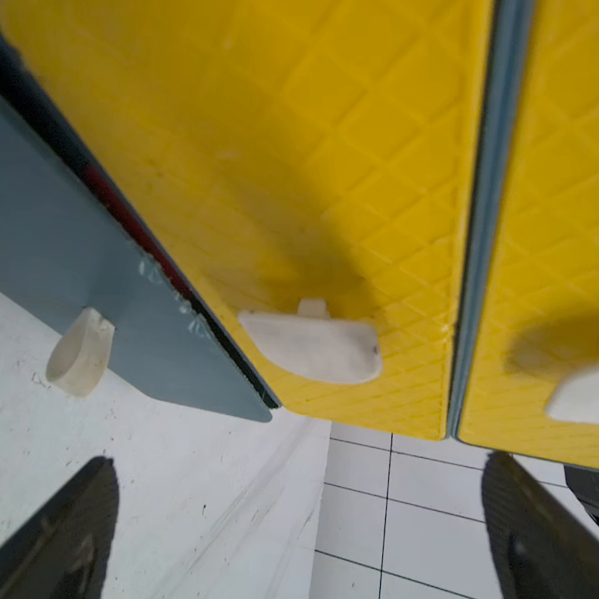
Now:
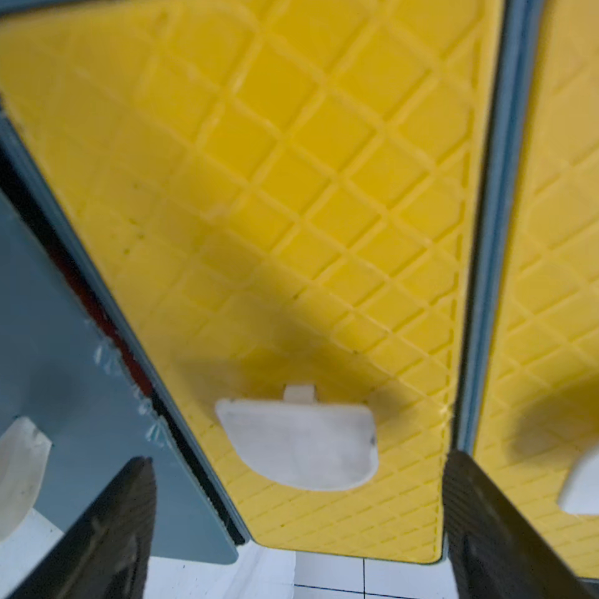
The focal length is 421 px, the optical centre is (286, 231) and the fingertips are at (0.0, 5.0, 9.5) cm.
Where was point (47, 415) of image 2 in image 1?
[109, 306]
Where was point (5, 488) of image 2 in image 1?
[81, 361]
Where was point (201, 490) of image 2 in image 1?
[237, 368]
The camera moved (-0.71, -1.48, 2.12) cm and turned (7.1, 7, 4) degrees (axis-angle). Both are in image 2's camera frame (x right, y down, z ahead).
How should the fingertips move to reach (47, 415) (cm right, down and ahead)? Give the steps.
Same point in image 1: (109, 306)
Lens distortion: small, but non-square pixels can throw off triangulation
Depth by eye ≈ 11.1 cm
Right of the camera ≈ -6.3 cm
Down from the camera ≈ 4.6 cm
From the fingertips = (right, down, depth) − fingertips = (-6.3, 4.6, 11.1) − (0.0, 5.0, 9.5) = (-6.3, -0.4, 1.6) cm
Between the fingers? no
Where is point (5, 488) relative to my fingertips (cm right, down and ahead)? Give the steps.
Same point in image 1: (81, 361)
Lens distortion: small, but non-square pixels can throw off triangulation
Depth by eye ≈ 10.2 cm
Right of the camera ≈ -6.9 cm
Down from the camera ≈ 5.9 cm
From the fingertips = (right, down, depth) − fingertips = (-6.9, 5.9, 10.2) − (0.0, 5.0, 9.5) = (-6.9, 0.9, 0.7) cm
Between the fingers? no
